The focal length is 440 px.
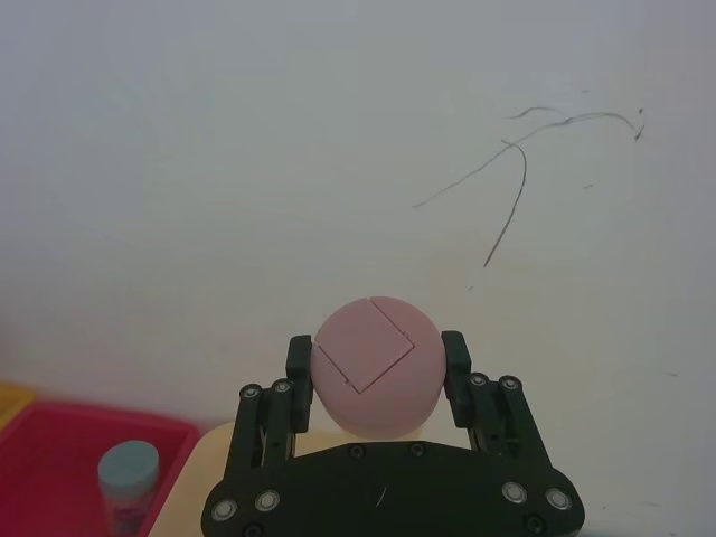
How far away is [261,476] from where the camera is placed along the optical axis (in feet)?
0.358

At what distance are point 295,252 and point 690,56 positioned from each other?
34.1 centimetres

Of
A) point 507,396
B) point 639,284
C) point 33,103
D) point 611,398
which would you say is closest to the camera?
point 507,396

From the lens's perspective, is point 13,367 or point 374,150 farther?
point 13,367

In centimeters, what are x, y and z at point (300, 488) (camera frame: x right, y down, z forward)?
(-1.4, 5.3, 10.5)

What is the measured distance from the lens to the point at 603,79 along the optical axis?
1.067ft

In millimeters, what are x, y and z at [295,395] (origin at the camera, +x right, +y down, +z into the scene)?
(-22, 44, 151)

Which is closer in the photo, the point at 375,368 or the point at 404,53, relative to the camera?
the point at 375,368

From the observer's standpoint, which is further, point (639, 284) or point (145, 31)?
point (639, 284)

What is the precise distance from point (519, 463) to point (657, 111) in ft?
1.103

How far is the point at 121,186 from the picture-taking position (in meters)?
0.383

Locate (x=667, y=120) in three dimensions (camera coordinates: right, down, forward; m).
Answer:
(0.236, -0.114, 0.334)

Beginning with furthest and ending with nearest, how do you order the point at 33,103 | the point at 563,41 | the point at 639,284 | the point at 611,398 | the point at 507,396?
the point at 611,398 → the point at 639,284 → the point at 33,103 → the point at 563,41 → the point at 507,396

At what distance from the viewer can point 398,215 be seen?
387mm

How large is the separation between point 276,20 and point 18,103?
0.741 ft

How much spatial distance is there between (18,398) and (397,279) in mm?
413

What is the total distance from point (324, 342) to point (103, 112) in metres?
0.316

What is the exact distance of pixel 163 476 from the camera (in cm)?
44.3

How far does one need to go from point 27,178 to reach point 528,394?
51.8 cm

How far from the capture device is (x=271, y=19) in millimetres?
324

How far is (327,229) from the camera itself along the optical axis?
0.397m

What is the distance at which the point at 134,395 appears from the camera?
1.565 ft

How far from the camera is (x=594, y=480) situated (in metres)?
0.498
